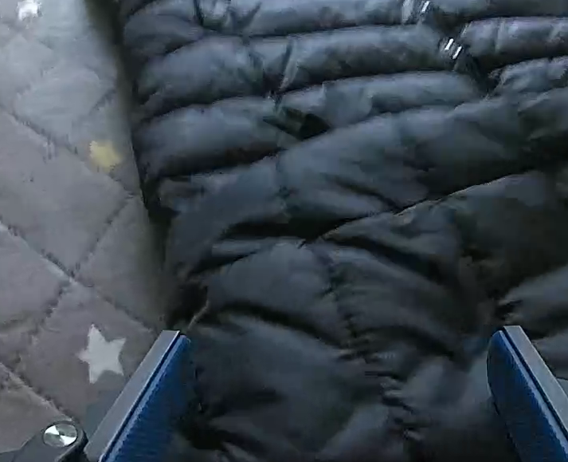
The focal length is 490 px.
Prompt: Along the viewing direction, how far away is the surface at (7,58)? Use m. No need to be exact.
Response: 0.25

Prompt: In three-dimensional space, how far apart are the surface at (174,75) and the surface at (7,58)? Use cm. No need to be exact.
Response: 14

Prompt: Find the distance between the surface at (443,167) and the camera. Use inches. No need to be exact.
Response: 6

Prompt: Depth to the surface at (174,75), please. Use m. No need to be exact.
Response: 0.20

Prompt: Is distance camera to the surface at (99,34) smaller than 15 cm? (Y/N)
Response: N

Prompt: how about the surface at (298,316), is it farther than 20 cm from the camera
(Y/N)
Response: N

